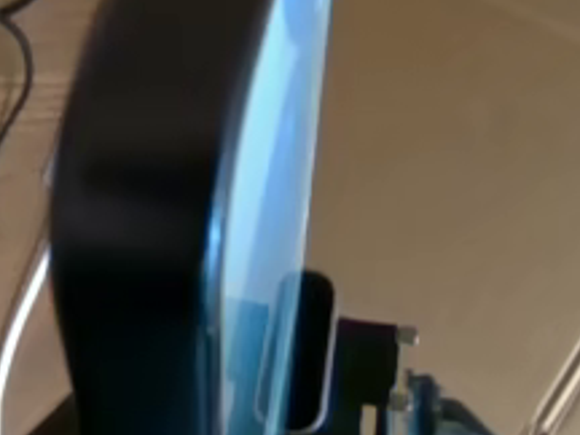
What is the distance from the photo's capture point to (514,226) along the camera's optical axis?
3.015ft

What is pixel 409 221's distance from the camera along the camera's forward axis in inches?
37.46

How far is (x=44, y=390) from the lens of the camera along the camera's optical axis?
33.13 inches

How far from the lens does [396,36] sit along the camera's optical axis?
92.0 centimetres

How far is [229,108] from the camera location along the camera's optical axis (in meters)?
0.05

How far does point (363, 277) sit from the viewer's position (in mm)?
983

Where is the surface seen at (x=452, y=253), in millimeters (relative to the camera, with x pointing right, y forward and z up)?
(172, 943, -37)

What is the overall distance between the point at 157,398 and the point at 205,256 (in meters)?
0.01

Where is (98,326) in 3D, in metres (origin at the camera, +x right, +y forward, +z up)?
(-0.011, 0.052, -0.006)

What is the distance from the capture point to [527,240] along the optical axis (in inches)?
36.10

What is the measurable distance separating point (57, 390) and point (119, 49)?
2.854ft

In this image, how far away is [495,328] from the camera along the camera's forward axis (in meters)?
0.95

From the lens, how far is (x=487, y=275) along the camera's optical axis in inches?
36.87

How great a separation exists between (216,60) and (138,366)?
0.064 feet

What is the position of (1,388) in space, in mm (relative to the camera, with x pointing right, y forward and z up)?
(-237, 727, -138)
